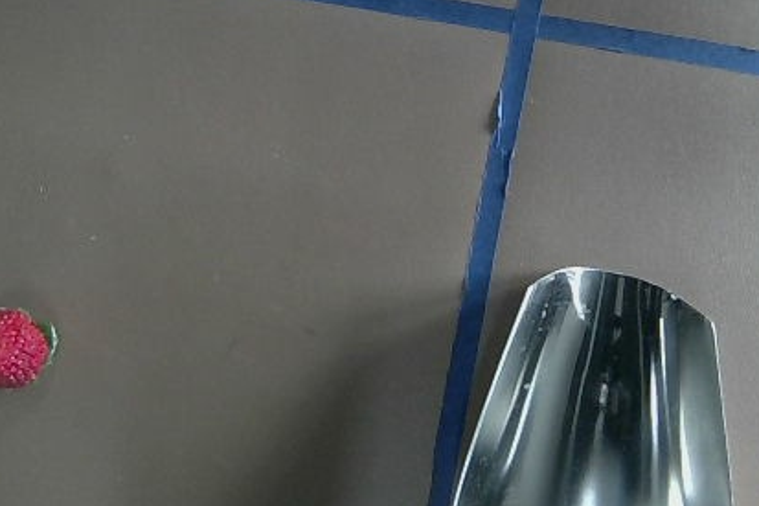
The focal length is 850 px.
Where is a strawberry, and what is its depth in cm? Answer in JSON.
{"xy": [8, 348], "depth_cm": 32.5}
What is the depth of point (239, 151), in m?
0.349
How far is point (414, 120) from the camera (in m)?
0.346
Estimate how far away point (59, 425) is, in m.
0.347
